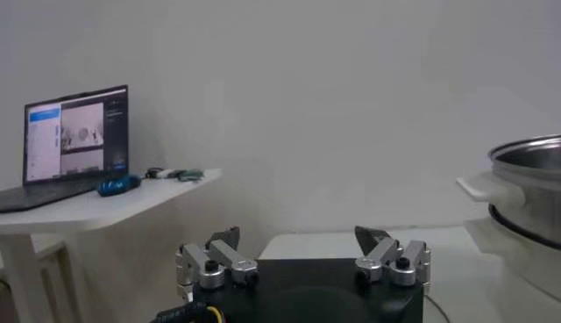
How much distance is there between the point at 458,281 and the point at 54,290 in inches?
49.62

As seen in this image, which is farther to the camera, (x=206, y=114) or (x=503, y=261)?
(x=206, y=114)

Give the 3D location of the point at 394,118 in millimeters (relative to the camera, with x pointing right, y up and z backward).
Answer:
(261, 106, -676)

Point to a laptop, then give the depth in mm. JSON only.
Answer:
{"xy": [79, 132], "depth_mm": 771}

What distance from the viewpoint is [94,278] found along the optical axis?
3.376ft

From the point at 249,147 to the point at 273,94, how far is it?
0.517 feet

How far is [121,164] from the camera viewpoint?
0.728 m

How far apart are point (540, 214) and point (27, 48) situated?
1.347m

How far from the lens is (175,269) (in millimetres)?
922

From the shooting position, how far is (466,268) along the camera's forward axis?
50.1 centimetres

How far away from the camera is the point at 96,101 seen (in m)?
0.768

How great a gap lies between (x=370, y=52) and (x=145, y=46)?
623 millimetres

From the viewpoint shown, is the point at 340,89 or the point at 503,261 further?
the point at 340,89

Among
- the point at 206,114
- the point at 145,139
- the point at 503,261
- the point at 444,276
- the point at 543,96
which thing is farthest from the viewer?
the point at 145,139

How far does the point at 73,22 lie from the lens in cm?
87.6

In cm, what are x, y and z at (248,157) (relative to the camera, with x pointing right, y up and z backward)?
(-9.5, 1.8, -79.1)

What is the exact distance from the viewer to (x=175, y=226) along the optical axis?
89.5 centimetres

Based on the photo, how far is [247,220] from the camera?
2.705 feet
